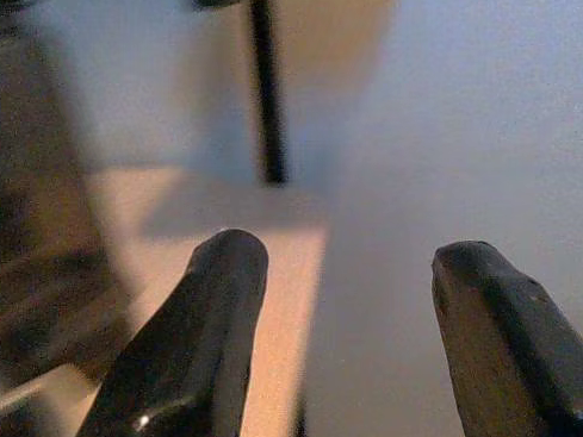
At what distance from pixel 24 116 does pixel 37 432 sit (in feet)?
0.396

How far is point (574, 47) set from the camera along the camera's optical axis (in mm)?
402

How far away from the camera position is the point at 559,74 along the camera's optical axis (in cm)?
41.5

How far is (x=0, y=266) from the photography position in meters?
0.208

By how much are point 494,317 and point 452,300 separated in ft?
0.064

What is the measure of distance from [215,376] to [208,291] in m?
0.016

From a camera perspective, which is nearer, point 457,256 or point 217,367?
point 217,367

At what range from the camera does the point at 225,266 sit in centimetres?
8.1

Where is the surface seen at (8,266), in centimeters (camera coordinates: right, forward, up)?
(-12.0, 21.0, -2.0)

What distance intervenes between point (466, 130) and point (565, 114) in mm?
88

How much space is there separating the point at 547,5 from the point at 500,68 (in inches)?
2.35

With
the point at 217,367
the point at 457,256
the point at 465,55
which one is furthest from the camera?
the point at 465,55

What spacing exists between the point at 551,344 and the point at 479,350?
0.014 meters

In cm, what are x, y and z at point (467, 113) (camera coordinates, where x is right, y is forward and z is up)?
(16.3, 44.2, 9.7)

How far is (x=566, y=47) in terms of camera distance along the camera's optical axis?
15.88 inches

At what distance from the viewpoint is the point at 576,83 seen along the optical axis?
41.6cm

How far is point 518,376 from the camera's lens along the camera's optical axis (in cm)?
6.1

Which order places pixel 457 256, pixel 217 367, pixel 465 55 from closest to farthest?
pixel 217 367 < pixel 457 256 < pixel 465 55

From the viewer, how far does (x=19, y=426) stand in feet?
0.616

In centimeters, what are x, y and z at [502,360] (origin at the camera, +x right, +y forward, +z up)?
(2.9, 6.6, -1.9)

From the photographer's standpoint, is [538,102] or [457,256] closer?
[457,256]

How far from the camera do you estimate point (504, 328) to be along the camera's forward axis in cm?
6.7
